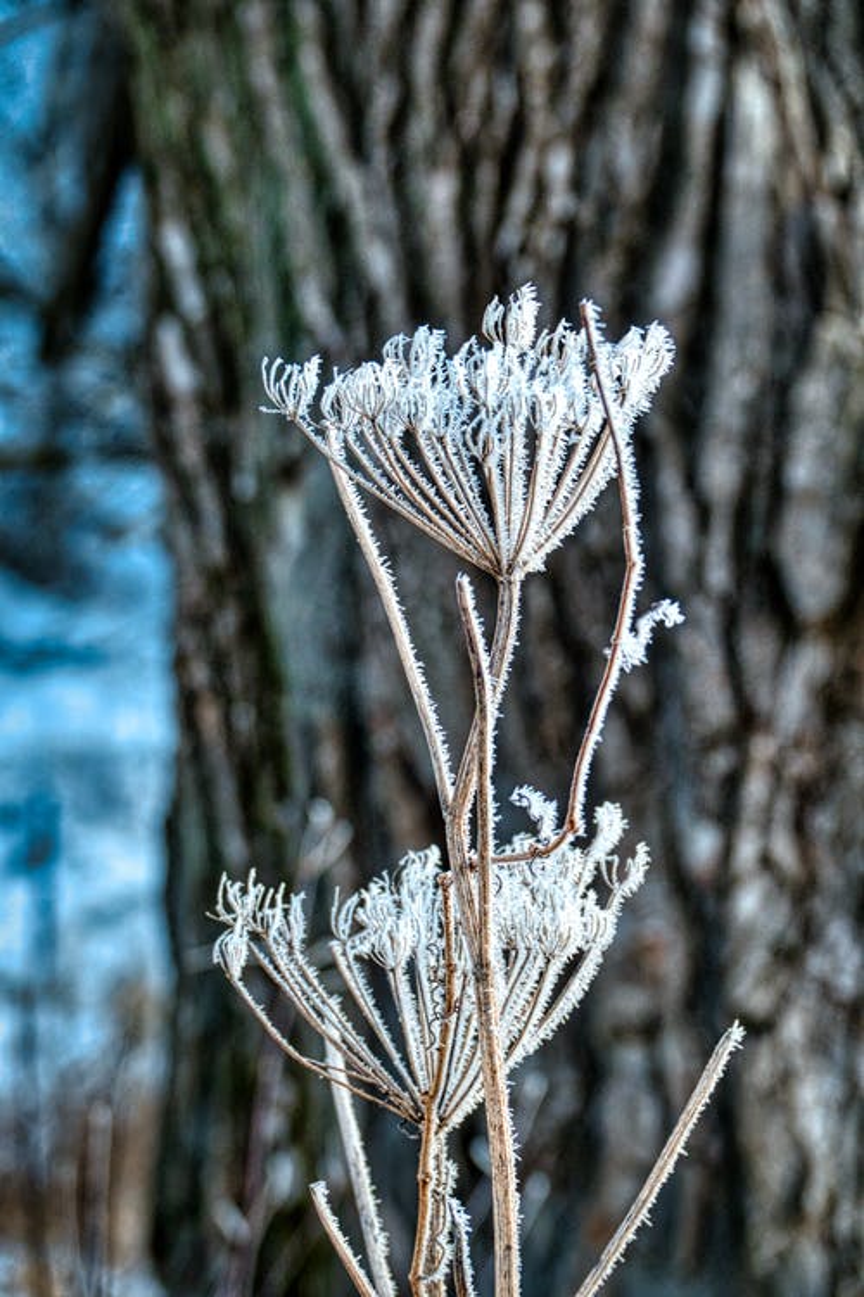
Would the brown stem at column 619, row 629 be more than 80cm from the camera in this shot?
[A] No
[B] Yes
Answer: [A]
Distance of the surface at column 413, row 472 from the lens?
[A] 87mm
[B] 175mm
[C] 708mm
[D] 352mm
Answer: [D]
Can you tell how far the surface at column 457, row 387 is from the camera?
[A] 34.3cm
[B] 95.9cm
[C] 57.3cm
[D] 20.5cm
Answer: [A]
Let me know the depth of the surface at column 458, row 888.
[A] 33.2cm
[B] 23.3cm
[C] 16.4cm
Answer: [A]
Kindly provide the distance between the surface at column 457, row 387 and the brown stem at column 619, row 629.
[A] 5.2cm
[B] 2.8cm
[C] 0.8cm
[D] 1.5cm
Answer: [A]
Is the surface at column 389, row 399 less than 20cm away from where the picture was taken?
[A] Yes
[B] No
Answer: [B]
